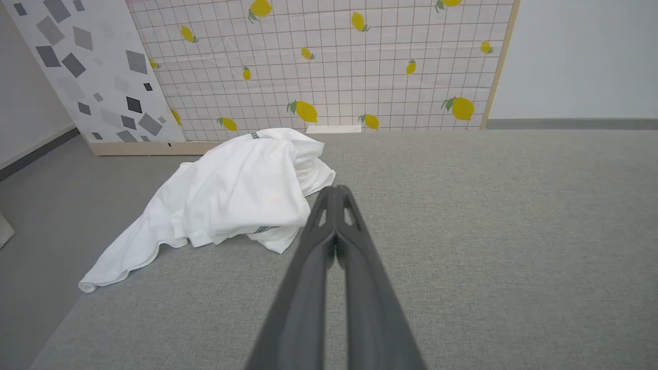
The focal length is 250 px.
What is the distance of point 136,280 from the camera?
25.6 centimetres

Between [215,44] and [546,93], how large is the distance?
1307mm

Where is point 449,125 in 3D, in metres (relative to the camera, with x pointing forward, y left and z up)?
(0.944, -0.458, 0.191)

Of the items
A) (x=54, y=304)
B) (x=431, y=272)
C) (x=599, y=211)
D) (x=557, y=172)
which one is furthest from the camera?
(x=54, y=304)

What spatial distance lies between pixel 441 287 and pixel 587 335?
11.0 cm

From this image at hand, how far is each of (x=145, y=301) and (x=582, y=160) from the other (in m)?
0.575

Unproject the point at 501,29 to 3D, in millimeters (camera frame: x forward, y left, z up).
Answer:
(746, -532, 448)

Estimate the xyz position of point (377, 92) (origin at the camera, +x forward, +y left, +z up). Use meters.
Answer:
(0.900, -0.175, 0.298)

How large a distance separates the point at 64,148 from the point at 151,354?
1841 mm

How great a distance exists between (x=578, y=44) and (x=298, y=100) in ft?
3.523

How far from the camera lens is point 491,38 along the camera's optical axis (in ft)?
2.499

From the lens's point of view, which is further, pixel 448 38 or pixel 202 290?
pixel 448 38

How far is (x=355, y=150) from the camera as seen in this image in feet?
1.345

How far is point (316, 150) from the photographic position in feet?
1.030

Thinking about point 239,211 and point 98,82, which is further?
point 98,82

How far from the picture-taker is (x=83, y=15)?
0.815 meters

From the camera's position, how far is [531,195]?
293mm

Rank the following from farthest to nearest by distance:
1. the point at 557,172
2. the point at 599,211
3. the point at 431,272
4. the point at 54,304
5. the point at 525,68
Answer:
the point at 525,68
the point at 54,304
the point at 557,172
the point at 599,211
the point at 431,272

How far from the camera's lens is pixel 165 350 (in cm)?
20.0

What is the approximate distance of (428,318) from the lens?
0.199 meters

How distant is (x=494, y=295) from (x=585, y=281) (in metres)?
0.085

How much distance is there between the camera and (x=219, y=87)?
0.938m
